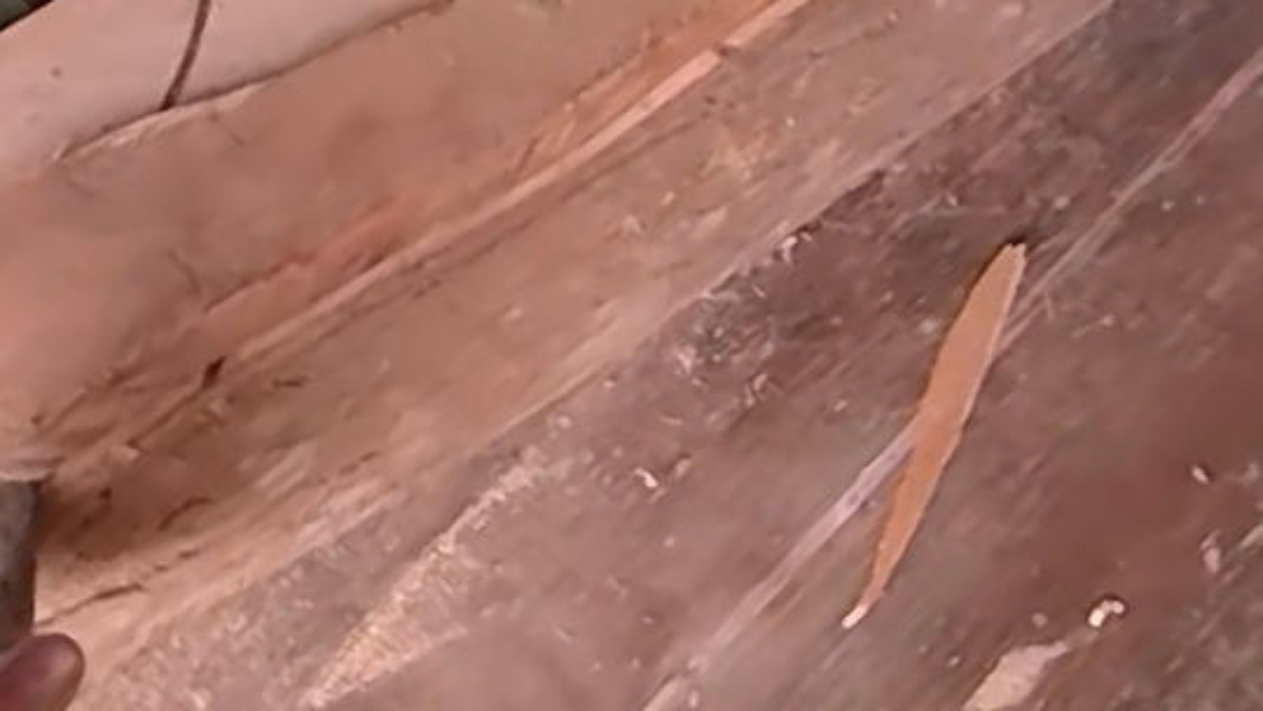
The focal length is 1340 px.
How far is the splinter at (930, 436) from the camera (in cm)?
55.4
